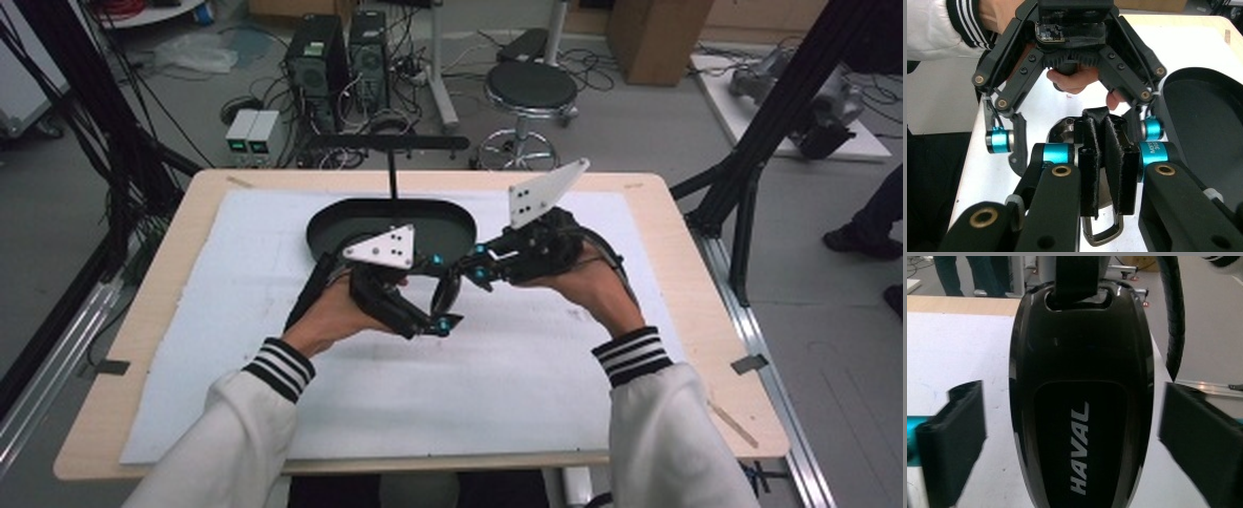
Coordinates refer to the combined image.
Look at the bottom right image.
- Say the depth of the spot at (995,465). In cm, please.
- 24.2 centimetres
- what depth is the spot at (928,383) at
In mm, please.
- 321 millimetres
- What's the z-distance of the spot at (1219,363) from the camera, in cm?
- 163.2 centimetres
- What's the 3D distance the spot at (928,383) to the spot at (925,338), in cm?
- 12.0 centimetres
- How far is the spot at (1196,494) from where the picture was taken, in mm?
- 244 millimetres
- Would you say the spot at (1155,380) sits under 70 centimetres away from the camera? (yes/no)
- yes
